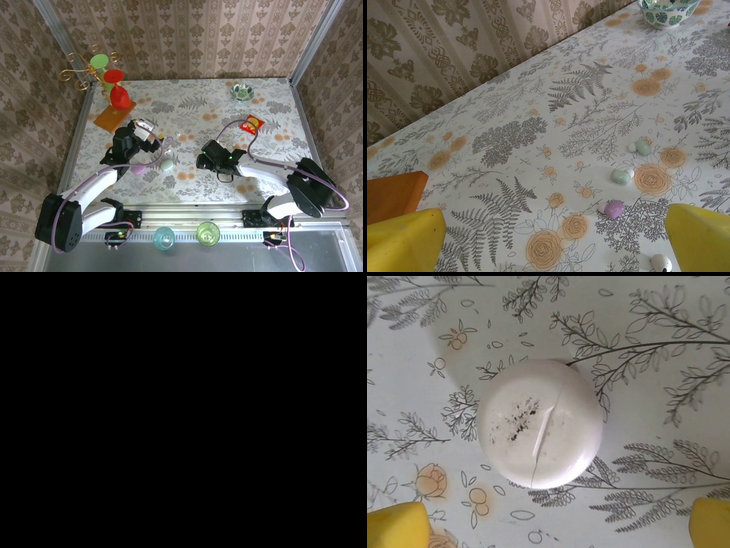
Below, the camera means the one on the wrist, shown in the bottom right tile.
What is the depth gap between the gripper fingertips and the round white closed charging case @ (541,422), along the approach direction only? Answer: Approx. 0.025 metres.
